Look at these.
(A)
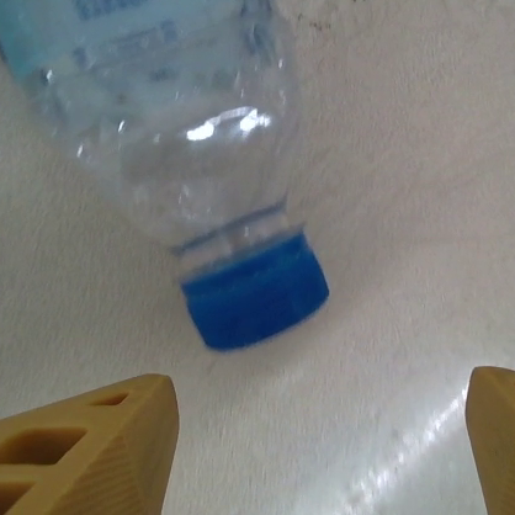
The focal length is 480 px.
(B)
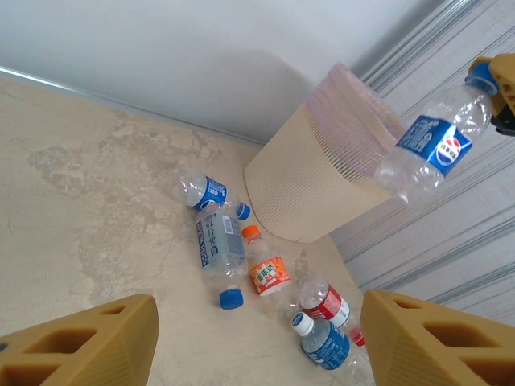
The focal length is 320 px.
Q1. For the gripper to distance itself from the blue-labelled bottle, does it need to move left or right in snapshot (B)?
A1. Left.

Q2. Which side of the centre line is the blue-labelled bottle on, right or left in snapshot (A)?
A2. Left.

